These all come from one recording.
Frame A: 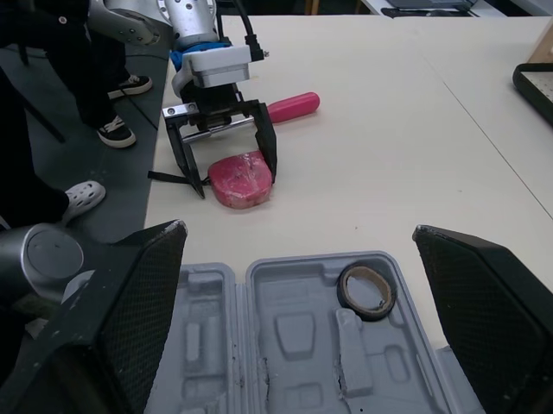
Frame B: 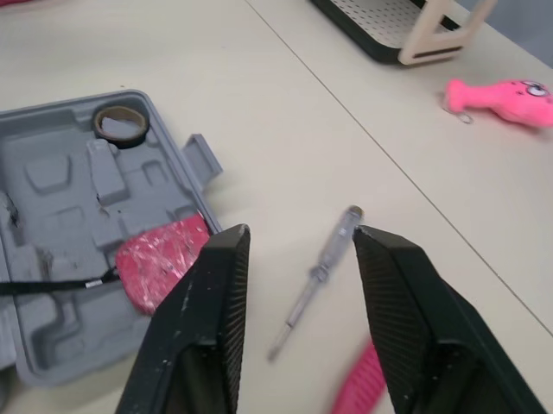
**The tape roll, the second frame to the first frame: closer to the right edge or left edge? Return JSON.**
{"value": "right edge"}

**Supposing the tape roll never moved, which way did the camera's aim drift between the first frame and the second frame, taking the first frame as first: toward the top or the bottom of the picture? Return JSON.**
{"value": "the bottom"}

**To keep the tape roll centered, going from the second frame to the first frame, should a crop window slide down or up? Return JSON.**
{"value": "down"}

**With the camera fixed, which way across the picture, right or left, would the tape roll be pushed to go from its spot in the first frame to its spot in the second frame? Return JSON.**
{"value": "left"}

